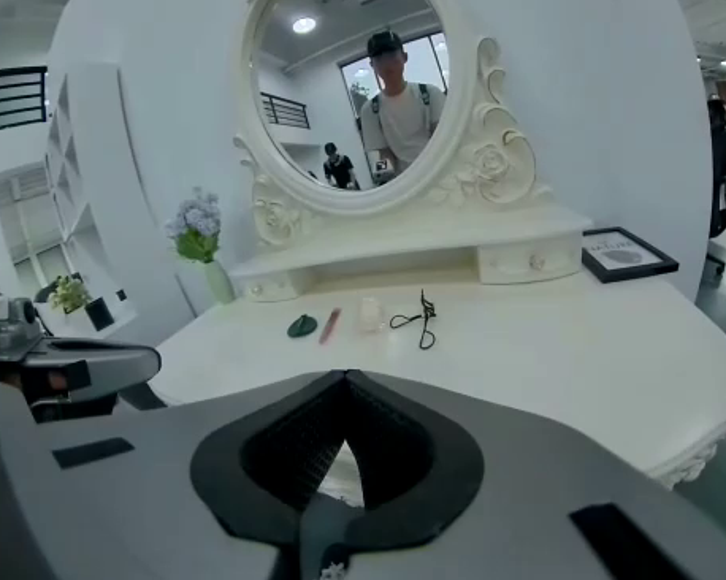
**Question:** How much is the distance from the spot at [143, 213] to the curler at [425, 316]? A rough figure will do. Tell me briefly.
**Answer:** Measured point to point, the spot at [143, 213] and the curler at [425, 316] are 47in apart.

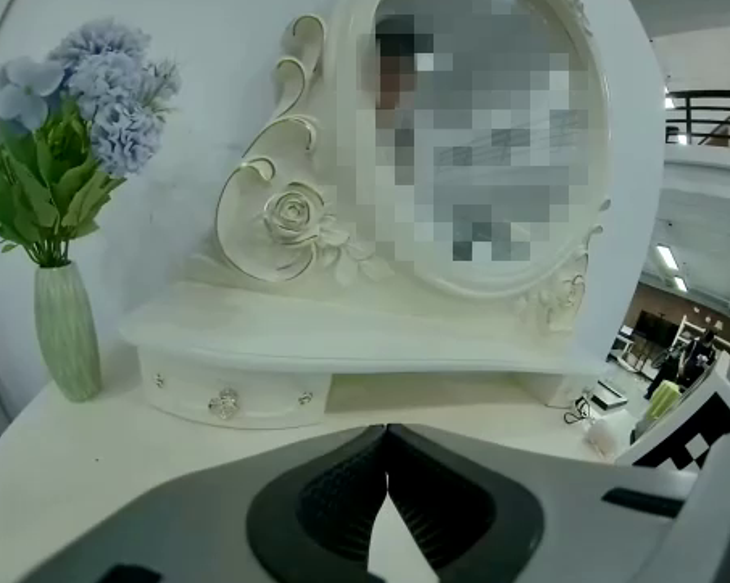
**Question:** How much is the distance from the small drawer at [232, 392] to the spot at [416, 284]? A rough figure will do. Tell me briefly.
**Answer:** Measured point to point, the small drawer at [232, 392] and the spot at [416, 284] are 10in apart.

